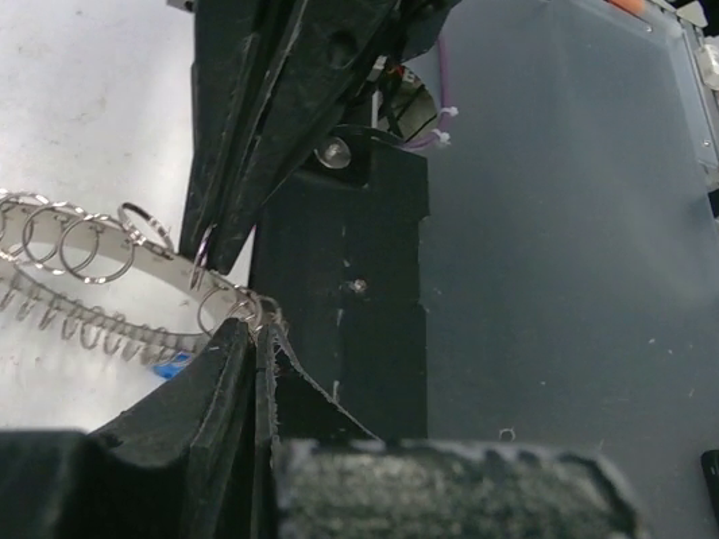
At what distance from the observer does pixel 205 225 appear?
0.174 m

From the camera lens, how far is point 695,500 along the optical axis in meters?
0.509

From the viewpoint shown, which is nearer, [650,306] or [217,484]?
[217,484]

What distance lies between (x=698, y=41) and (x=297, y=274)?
764 mm

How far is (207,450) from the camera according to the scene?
2.74 inches

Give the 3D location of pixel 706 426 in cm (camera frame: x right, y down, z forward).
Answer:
(29.6, 13.6, 55.0)

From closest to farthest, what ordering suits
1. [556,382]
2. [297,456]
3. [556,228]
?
1. [297,456]
2. [556,382]
3. [556,228]

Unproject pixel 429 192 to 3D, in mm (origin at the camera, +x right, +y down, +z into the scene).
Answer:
(55, -63, 490)

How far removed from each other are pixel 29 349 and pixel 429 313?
27.2 centimetres

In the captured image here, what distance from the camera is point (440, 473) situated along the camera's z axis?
3.3 centimetres

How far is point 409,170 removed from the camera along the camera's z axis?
19.13 inches

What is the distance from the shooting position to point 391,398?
1.305 feet

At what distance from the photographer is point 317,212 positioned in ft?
1.388

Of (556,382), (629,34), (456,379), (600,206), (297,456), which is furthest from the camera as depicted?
(629,34)

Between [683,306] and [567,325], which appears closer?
[567,325]

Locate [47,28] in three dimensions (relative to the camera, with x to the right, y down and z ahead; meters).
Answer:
(-0.212, -0.165, 0.369)

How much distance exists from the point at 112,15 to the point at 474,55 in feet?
1.145

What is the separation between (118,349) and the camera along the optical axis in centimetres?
31.7

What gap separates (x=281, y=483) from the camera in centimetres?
3.2

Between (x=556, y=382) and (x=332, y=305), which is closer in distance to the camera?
(x=332, y=305)

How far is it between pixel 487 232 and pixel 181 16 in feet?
0.984

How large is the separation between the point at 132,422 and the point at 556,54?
2.252 feet

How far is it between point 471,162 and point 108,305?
1.107 ft
